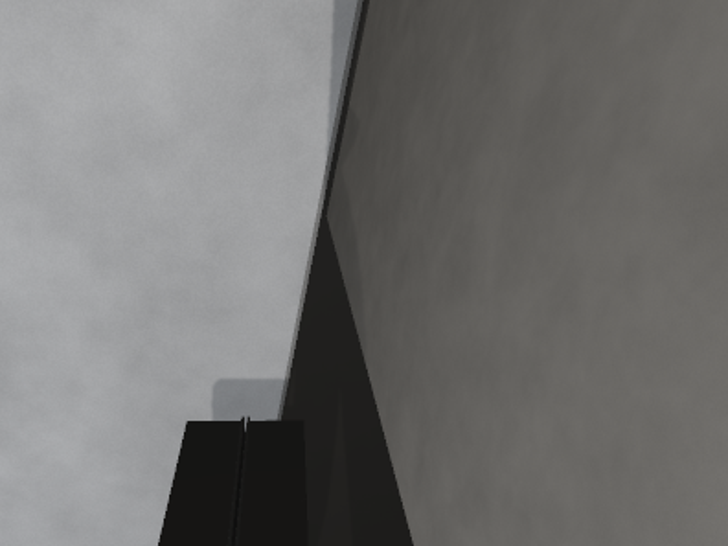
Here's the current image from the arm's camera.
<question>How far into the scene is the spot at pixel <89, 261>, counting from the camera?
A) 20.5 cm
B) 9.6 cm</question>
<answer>A) 20.5 cm</answer>
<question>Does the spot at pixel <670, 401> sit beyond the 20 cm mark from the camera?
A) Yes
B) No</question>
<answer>A) Yes</answer>
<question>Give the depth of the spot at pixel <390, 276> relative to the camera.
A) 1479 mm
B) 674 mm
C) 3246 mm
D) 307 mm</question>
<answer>B) 674 mm</answer>
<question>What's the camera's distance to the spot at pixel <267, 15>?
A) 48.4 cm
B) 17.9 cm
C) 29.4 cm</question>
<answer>B) 17.9 cm</answer>
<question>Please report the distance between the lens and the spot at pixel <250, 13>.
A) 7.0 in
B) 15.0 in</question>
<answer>A) 7.0 in</answer>
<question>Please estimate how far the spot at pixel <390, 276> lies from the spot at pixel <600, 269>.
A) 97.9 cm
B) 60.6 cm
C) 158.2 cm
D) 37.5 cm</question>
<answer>D) 37.5 cm</answer>
